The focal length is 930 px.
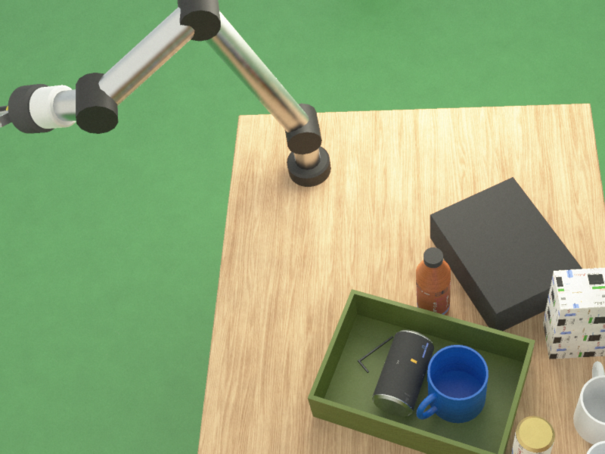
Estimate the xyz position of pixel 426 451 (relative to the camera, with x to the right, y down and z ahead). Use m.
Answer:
(0.189, 0.343, 1.417)

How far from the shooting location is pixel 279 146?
1.79 metres

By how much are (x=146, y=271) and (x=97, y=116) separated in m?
1.13

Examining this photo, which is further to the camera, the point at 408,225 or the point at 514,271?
the point at 408,225

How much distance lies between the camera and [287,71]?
2773 mm

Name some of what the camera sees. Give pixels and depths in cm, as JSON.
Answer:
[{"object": "can", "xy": [403, 373], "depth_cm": 142.8}, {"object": "bottle", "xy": [433, 282], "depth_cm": 144.4}, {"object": "mug", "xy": [594, 407], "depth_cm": 142.9}]

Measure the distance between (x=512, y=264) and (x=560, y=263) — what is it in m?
0.08

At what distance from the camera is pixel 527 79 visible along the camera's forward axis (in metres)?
2.65

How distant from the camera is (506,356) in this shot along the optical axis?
58.62 inches

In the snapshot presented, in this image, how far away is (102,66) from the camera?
2.88 metres

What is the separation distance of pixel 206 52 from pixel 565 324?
176.3 centimetres

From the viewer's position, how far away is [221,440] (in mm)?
1477

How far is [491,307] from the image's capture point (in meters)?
1.47

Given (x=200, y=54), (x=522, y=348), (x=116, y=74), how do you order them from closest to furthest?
(x=116, y=74) < (x=522, y=348) < (x=200, y=54)

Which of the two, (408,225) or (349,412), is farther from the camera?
(408,225)

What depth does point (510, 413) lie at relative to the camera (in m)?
1.37

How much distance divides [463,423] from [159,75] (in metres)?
1.73

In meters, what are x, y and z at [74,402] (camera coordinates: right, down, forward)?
(-0.555, 0.428, 2.259)
